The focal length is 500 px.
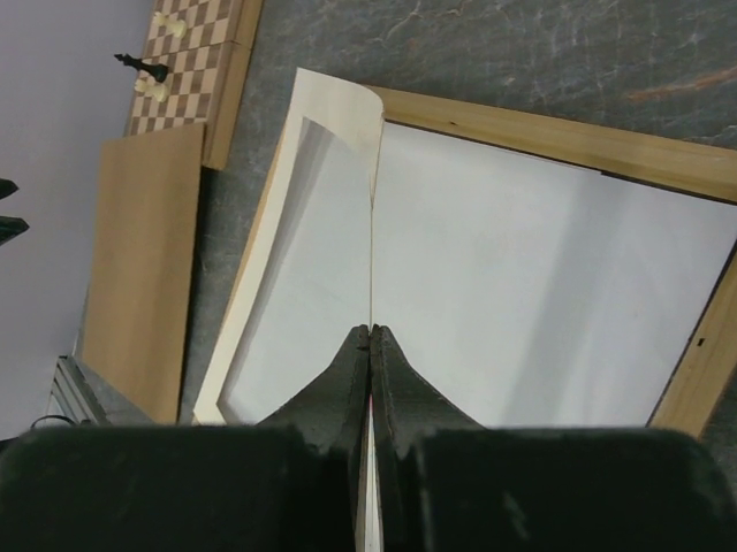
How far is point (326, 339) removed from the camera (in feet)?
1.42

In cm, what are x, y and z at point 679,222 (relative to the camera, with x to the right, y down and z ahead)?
(16.3, -2.8, 25.6)

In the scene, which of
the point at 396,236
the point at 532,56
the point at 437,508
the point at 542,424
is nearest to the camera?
the point at 437,508

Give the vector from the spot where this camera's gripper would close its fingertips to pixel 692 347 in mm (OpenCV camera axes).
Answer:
(159, 18, 92)

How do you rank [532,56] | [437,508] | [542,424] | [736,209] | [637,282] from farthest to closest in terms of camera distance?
1. [532,56]
2. [542,424]
3. [637,282]
4. [736,209]
5. [437,508]

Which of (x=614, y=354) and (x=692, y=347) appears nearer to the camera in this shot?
(x=692, y=347)

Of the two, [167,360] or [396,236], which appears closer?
[396,236]

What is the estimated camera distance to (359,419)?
0.08 meters

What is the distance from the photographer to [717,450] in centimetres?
23.4

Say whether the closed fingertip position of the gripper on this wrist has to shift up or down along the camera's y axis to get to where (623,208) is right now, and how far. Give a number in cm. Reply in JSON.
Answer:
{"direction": "up", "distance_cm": 5.5}

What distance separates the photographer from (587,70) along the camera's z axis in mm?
300

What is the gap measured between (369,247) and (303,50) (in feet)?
0.79

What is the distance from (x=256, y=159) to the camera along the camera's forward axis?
1.799ft

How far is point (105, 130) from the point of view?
89.4cm

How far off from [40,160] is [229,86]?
47.7 centimetres

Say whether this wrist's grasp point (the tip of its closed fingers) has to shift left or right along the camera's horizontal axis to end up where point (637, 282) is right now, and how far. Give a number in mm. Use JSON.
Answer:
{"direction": "right", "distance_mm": 145}

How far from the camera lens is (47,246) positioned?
0.89 metres

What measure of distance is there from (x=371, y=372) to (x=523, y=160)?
25.6cm

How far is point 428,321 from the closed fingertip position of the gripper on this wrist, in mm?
216

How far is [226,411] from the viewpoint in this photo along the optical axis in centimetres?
51.0

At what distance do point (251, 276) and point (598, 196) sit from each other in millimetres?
341

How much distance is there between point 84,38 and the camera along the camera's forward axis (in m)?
0.83

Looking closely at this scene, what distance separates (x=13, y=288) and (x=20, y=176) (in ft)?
0.65

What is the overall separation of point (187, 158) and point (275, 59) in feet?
0.54

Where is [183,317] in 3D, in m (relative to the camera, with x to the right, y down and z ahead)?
(-0.221, 0.050, 0.597)

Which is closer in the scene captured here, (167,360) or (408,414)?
(408,414)

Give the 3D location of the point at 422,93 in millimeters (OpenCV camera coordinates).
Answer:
(42, -144, 392)
